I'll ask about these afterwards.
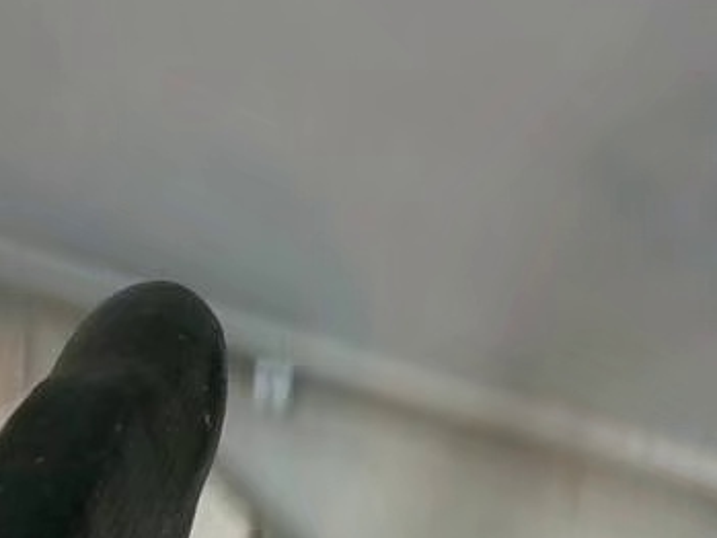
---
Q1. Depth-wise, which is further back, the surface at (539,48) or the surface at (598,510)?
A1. surface at (598,510)

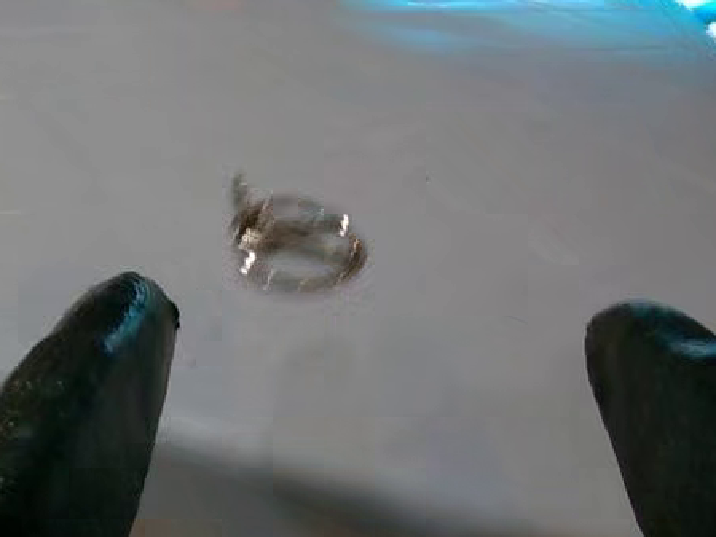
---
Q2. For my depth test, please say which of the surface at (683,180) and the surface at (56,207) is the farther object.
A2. surface at (683,180)

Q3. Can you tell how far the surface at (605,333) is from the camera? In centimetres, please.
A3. 10.1

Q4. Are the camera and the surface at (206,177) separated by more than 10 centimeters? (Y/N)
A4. Y

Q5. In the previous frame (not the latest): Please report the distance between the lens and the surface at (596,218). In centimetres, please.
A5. 47.5

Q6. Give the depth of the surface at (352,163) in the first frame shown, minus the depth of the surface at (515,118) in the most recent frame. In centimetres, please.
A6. 14.5

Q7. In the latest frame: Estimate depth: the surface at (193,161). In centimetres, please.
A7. 27.3

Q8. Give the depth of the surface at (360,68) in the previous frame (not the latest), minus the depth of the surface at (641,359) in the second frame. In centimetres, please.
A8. 35.6

